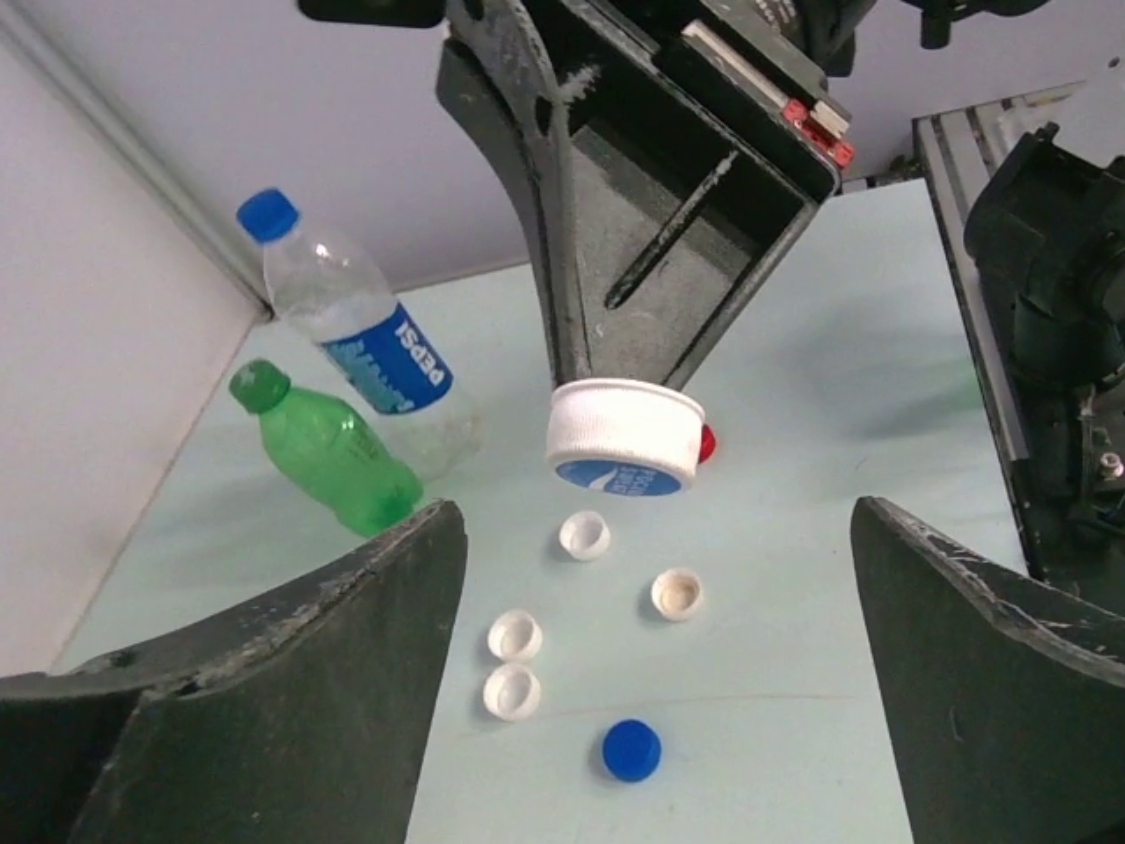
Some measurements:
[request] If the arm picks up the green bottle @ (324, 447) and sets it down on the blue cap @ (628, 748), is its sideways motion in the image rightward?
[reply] yes
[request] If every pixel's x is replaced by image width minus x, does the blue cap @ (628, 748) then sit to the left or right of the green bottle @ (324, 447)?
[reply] left
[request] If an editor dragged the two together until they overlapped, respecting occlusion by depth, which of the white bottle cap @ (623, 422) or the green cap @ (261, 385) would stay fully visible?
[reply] the white bottle cap
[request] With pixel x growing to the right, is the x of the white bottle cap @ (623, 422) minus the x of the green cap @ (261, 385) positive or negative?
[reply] positive
